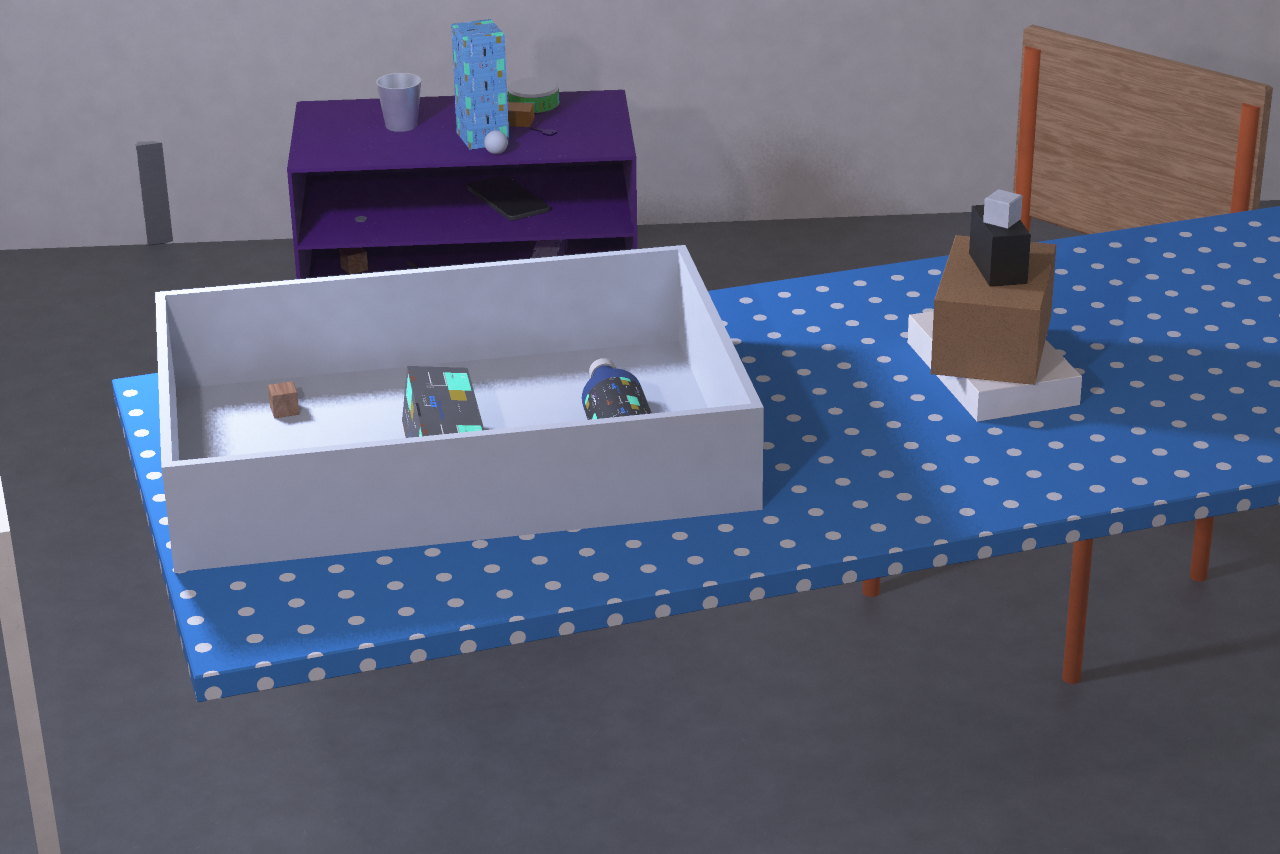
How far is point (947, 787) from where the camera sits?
11.752ft

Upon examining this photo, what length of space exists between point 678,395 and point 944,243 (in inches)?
99.08

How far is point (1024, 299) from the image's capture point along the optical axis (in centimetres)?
270.5

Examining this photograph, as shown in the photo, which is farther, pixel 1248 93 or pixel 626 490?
pixel 1248 93

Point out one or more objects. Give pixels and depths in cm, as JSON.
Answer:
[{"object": "cube", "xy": [1002, 208], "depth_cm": 271.4}]

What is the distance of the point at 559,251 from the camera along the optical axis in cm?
416.8

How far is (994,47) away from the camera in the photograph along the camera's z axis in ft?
16.971

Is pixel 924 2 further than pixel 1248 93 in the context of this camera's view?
Yes

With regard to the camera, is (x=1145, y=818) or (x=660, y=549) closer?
(x=660, y=549)

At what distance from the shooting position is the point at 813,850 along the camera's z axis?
136.24 inches

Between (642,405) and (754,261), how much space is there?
2.533 metres

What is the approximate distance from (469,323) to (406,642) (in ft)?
1.881

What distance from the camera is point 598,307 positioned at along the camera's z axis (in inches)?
112.92

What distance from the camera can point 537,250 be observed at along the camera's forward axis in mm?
4158

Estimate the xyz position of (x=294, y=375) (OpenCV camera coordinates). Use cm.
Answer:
(-39.3, -5.9, 283.8)

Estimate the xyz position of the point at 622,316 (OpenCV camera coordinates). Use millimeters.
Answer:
(-20, -128, 2879)

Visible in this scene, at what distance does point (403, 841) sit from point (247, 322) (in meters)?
0.989

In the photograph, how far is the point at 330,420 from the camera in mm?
2749
